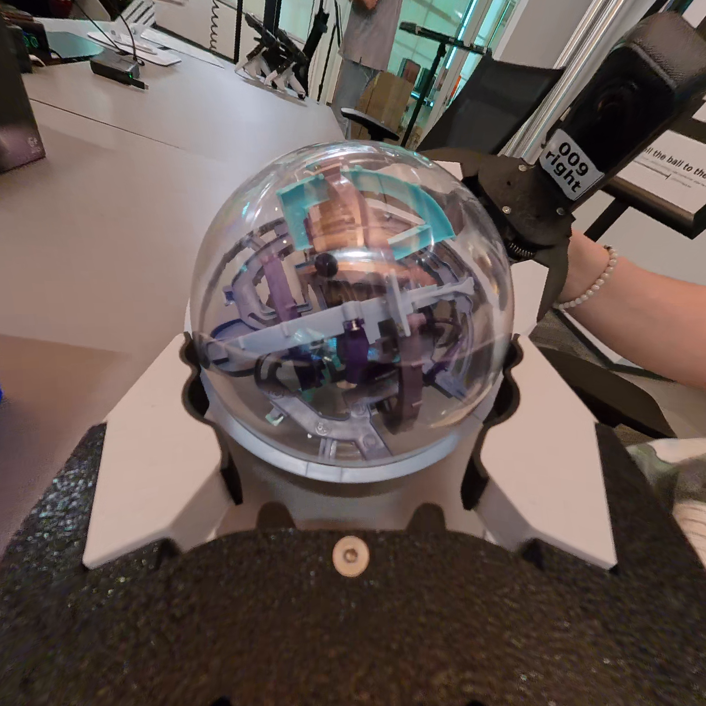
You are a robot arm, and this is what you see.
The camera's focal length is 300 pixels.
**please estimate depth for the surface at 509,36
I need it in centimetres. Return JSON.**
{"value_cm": 280.3}

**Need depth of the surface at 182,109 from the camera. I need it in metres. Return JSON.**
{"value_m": 0.583}

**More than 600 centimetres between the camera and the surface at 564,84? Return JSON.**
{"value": false}

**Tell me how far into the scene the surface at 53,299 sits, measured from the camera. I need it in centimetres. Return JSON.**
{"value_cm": 19.8}

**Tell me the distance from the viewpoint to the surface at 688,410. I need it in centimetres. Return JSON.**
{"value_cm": 194.3}

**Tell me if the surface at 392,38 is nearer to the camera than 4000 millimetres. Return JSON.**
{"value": true}

